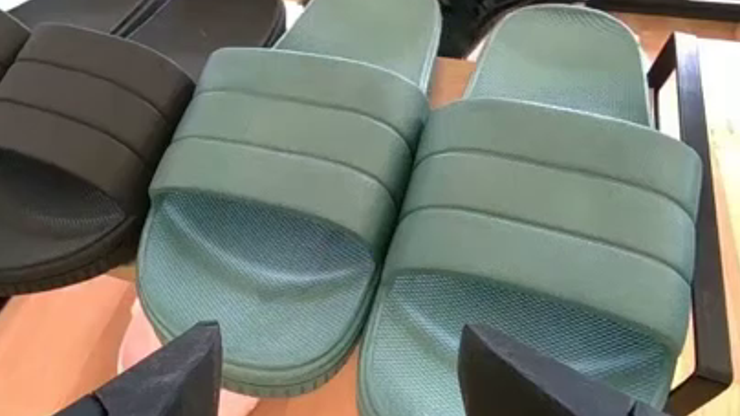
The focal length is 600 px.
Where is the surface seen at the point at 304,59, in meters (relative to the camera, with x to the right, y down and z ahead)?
(-0.028, -0.061, 0.249)

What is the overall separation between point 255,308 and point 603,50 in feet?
0.737

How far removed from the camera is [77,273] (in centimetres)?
23.3

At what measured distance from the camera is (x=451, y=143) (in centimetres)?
22.6

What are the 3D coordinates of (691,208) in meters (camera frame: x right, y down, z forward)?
(0.110, 0.001, 0.222)

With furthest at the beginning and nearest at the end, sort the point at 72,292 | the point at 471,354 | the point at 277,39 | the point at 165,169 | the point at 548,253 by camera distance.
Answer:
the point at 72,292, the point at 277,39, the point at 165,169, the point at 548,253, the point at 471,354

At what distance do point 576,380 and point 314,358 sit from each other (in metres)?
0.126

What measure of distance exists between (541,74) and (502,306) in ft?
0.475

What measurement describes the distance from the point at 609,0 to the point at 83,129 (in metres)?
0.632

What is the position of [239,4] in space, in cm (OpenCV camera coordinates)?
(-7.8, -12.0, 35.1)

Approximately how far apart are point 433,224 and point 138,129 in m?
0.131

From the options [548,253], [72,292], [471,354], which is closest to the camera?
[471,354]

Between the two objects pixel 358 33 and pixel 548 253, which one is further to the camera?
pixel 358 33

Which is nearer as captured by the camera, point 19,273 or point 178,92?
point 19,273

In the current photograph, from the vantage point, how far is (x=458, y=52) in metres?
0.407

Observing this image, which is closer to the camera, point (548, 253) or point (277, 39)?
point (548, 253)

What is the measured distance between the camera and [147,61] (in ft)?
0.832

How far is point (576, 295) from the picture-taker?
0.194 metres

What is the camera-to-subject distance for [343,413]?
364 millimetres

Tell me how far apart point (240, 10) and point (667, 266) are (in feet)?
0.855

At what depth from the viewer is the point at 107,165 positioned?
0.772 feet

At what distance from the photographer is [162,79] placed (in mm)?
254

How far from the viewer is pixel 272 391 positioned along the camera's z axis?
0.630 feet
